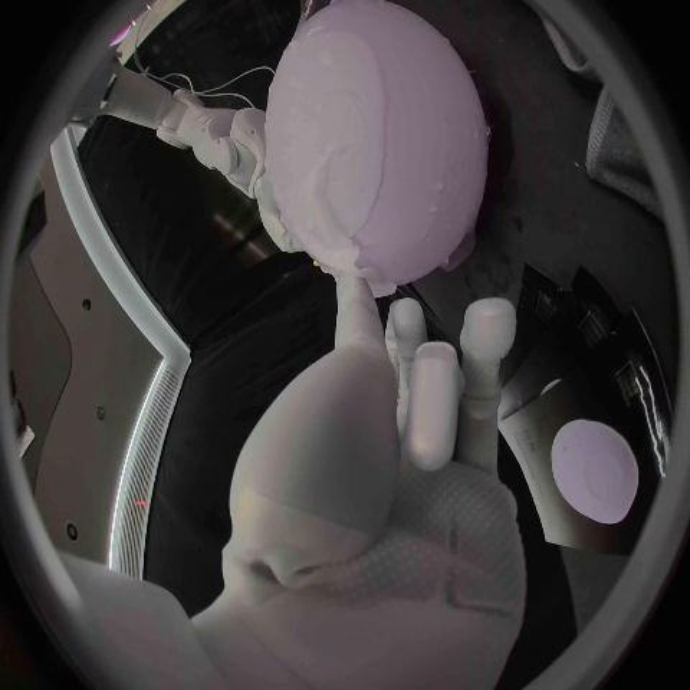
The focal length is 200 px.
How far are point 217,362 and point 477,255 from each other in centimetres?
130.0

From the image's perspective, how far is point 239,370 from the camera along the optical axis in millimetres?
920

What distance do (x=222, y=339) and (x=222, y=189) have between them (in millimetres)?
774

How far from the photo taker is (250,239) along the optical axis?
1.029 m

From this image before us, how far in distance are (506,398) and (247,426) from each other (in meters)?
0.821

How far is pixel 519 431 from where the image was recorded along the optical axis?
162 mm

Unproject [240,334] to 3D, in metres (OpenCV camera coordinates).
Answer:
(-0.664, -0.065, 1.100)

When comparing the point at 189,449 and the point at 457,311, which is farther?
the point at 189,449

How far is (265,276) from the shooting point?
3.887 ft

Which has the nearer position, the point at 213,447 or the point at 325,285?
the point at 213,447

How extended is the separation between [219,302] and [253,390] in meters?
0.736

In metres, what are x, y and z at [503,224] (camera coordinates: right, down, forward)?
(0.124, -0.078, 0.115)

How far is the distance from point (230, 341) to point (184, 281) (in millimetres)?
493

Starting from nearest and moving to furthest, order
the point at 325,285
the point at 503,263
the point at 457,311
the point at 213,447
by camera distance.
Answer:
the point at 503,263 → the point at 457,311 → the point at 213,447 → the point at 325,285

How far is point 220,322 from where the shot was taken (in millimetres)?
1256

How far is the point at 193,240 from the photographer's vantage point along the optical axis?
898mm

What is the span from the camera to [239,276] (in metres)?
1.135

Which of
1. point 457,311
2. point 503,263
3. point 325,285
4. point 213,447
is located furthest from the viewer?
point 325,285

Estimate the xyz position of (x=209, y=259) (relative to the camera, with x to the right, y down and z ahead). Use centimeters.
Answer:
(-87.9, -44.4, 100.4)

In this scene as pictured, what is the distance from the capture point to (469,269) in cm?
19.5

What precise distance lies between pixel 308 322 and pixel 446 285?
2.328ft

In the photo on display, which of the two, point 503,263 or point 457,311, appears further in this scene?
point 457,311

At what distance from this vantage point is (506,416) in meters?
0.183
